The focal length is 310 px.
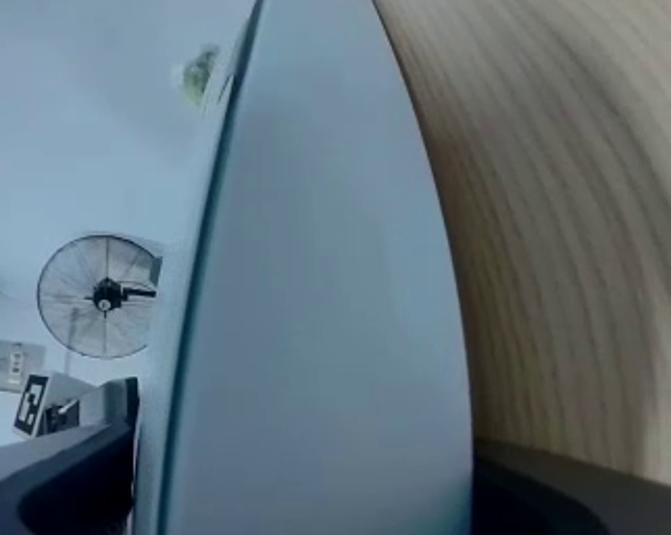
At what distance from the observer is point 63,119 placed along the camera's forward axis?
753 mm

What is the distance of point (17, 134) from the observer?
0.736 m

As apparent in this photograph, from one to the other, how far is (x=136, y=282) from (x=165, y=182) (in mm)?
996

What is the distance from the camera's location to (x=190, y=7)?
1.854ft

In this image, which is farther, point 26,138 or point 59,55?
point 26,138

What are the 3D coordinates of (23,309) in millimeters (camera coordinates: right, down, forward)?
(-2970, 377, 2120)

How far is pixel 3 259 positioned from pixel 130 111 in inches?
67.01

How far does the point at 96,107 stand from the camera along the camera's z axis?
0.753 metres

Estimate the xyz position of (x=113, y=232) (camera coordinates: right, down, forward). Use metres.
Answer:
(-1.136, -0.199, 1.373)

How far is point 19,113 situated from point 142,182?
531 millimetres

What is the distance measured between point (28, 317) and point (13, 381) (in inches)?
25.67

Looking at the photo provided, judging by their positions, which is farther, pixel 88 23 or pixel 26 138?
pixel 26 138

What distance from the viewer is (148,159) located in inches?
39.53

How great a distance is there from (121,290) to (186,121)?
139.7cm

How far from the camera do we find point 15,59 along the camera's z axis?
1.687 feet

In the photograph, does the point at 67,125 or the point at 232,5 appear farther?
the point at 67,125

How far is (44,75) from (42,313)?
1595 millimetres

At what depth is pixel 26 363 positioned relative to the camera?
6.619 feet

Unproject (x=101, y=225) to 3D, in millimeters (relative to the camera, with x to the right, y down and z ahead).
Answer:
(-1156, -225, 1298)

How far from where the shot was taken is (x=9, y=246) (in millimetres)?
1278

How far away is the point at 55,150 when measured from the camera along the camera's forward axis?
85.8 cm
